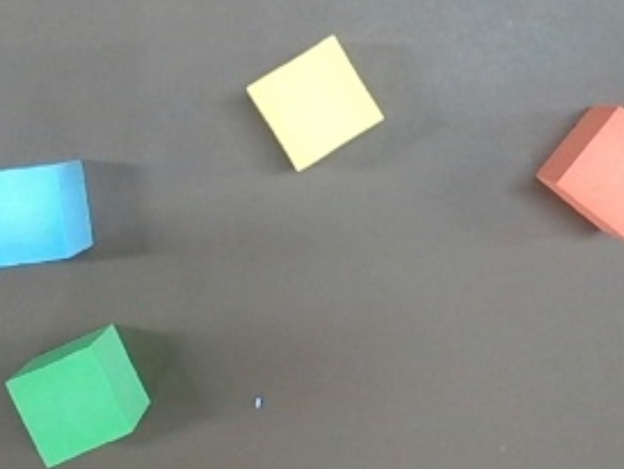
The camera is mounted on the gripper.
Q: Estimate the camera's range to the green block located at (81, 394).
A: Maybe 550 millimeters.
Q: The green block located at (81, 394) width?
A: roughly 78 millimeters
